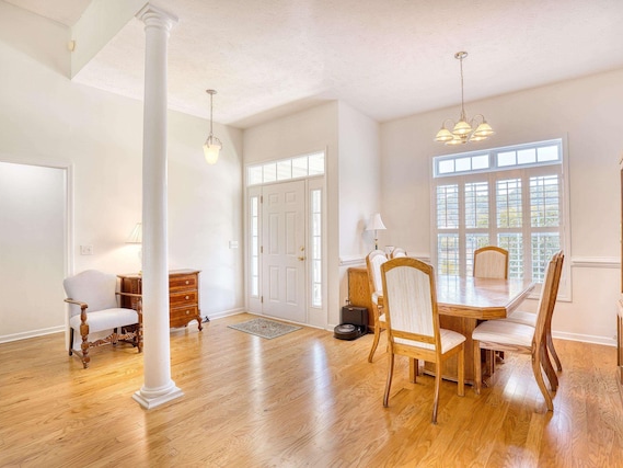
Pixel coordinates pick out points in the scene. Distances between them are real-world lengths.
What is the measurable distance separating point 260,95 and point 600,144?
4015 millimetres

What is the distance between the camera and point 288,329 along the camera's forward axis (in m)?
4.57

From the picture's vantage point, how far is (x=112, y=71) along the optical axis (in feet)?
12.3

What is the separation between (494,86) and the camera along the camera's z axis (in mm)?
4025

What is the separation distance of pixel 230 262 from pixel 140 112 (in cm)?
247

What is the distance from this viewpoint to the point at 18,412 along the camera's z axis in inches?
99.4

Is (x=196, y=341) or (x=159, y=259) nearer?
(x=159, y=259)

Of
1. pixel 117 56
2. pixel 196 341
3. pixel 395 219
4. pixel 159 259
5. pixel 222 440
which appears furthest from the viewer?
pixel 395 219

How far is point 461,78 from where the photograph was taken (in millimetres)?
3822

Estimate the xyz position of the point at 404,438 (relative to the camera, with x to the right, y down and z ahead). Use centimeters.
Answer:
(57, 126, 206)

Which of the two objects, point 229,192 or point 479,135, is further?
point 229,192

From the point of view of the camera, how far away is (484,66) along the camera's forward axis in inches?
140

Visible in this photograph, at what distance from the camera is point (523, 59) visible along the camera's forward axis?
339cm

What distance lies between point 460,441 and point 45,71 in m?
5.26

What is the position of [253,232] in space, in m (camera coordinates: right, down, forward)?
(-0.94, -0.02, 5.59)

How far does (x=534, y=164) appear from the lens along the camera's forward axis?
13.3 ft

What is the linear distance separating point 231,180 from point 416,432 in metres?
4.50

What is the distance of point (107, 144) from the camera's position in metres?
4.36

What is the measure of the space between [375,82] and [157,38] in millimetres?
2347

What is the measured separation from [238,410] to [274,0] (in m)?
3.07

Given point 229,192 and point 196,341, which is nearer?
point 196,341

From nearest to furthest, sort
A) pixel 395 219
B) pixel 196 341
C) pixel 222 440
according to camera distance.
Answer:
pixel 222 440 < pixel 196 341 < pixel 395 219

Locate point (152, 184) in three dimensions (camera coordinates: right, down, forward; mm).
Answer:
(-1213, -378, 2654)
